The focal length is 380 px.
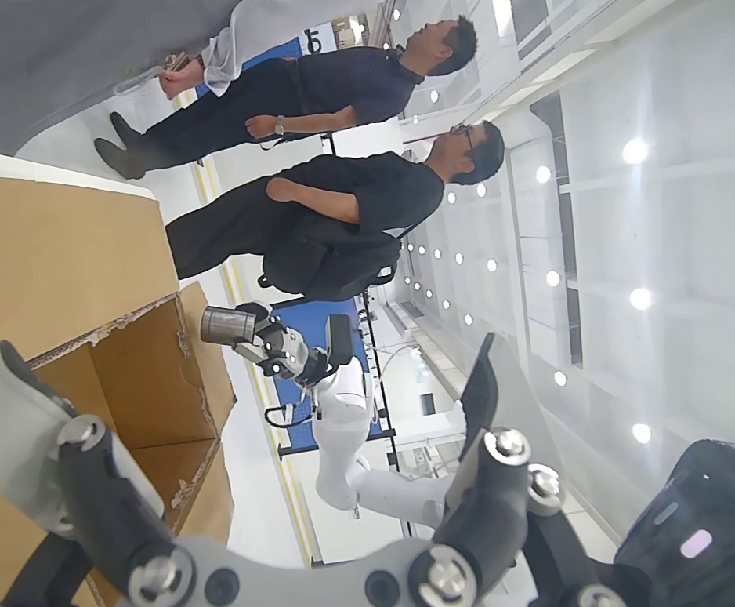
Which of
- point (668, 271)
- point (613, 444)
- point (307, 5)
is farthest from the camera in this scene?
point (613, 444)

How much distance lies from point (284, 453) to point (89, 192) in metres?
3.594

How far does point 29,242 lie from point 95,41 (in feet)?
3.042

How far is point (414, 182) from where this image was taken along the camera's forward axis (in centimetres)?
136.0

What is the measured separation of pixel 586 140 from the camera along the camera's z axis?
4739 mm

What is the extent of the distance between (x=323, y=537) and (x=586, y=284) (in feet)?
13.717

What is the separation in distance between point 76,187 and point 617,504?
6052mm

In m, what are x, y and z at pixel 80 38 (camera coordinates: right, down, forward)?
(-0.669, -0.635, 0.781)

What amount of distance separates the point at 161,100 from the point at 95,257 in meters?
2.904

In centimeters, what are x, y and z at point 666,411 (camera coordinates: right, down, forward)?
(312.7, 112.9, 423.6)

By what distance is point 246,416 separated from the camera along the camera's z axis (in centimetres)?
289.6

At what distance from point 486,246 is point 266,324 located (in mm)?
5967

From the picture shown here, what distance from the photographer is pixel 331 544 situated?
11.742ft

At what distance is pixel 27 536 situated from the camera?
0.212 m

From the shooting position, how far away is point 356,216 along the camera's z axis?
1.302m

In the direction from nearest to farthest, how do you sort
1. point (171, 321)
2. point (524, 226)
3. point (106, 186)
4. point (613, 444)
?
point (171, 321) < point (106, 186) < point (613, 444) < point (524, 226)

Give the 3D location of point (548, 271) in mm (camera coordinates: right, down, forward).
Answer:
(2371, -412, 5357)

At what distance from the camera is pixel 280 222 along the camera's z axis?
53.48 inches

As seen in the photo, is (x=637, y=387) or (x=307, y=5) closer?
(x=307, y=5)

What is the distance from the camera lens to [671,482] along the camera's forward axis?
517mm

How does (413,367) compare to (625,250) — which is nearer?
(625,250)

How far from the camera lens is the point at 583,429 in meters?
5.139

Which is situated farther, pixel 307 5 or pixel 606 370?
pixel 606 370
